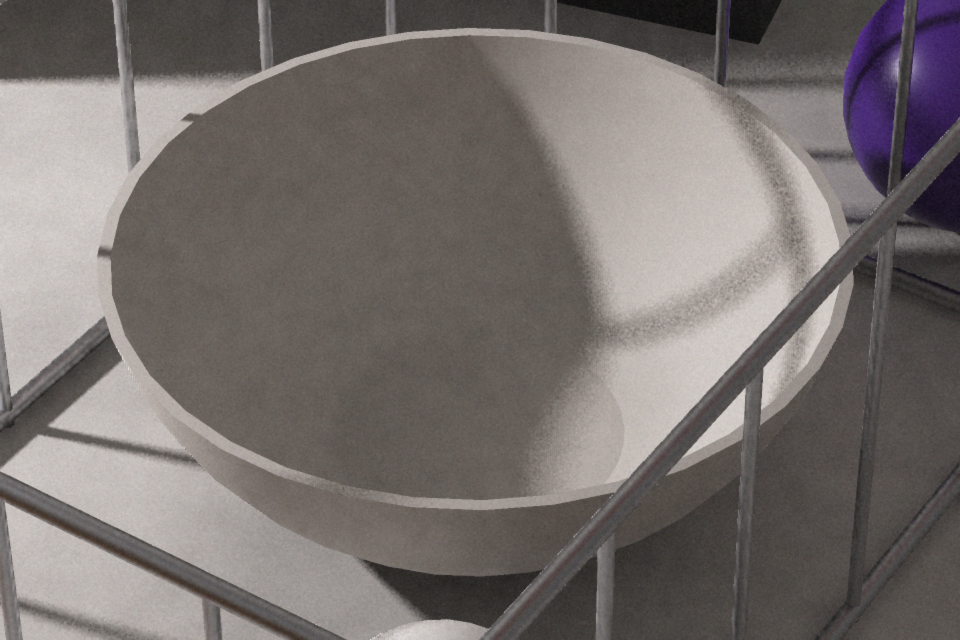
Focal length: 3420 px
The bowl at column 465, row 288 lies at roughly 0.840 metres from the camera.
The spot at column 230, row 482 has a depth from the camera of 0.736 metres.
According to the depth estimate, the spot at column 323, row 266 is 0.833 metres from the camera.
